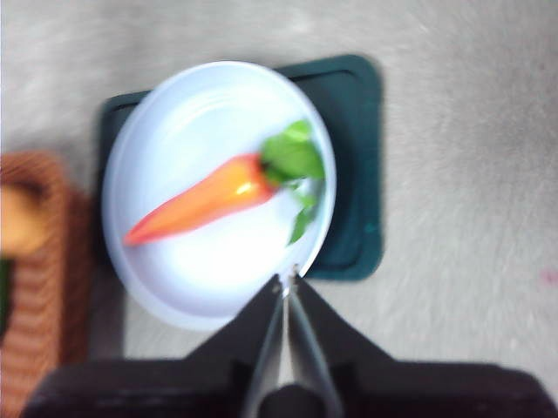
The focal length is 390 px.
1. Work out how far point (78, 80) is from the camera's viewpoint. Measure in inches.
16.3 in
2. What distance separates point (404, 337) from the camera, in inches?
10.5 in
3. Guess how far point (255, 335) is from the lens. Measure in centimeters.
8.9 cm
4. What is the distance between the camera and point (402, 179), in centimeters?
27.3 cm
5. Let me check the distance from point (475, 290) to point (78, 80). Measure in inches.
16.5 in
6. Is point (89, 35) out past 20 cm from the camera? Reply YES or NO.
YES
